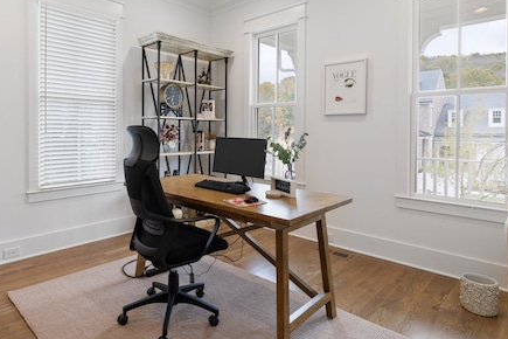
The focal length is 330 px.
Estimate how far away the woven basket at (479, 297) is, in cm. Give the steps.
Edge pixels: (479, 274), (479, 316)
Actual size ≈ 27.4 cm
Size in pixels = 316 - 274 = 42 px
Depth = focal length * actual size / size in pixels = 330 * 27.4 / 42 = 215.3 cm
